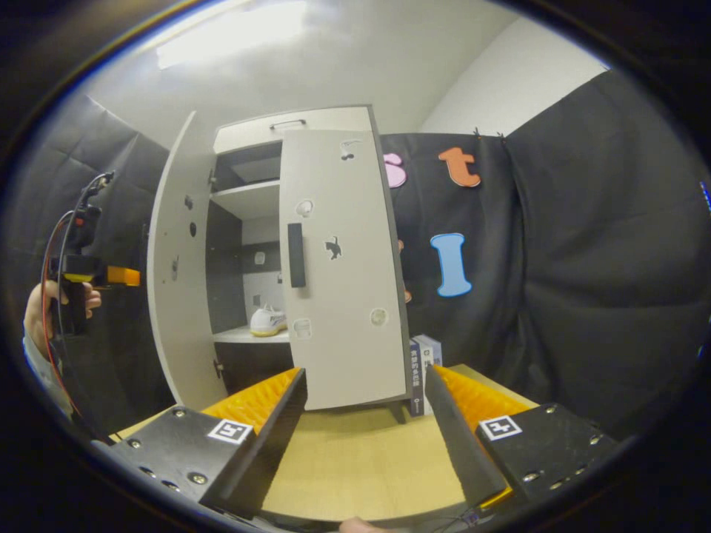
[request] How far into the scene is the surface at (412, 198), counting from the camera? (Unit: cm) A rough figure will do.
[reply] 109
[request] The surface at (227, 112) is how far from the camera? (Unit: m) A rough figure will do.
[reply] 1.79
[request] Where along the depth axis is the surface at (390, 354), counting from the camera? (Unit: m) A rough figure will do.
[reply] 0.52
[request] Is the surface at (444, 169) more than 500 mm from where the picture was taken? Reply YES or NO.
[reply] YES
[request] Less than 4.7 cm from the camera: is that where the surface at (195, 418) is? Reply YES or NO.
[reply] NO
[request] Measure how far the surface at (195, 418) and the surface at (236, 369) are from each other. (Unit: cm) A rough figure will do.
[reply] 72
